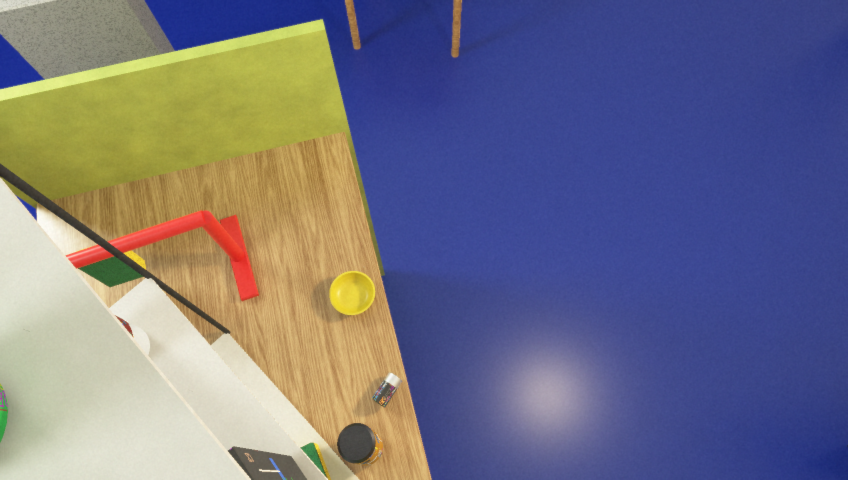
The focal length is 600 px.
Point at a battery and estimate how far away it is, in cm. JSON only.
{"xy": [387, 389], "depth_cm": 95.7}
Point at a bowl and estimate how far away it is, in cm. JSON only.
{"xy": [352, 293], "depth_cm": 103.9}
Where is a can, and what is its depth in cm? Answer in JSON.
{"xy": [359, 444], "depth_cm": 82.4}
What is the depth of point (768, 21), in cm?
234.4
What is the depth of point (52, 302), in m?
0.417
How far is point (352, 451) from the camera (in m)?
0.821
